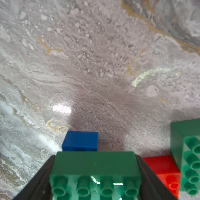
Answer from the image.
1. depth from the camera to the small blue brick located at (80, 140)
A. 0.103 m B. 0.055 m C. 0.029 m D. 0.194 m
A.
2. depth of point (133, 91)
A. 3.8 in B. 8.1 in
A.
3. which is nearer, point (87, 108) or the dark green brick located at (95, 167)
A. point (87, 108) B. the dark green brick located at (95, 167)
B.
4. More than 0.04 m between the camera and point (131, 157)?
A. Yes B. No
A.
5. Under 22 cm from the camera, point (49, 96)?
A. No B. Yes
B.
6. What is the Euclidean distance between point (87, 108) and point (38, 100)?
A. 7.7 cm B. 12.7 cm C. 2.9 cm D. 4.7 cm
D.
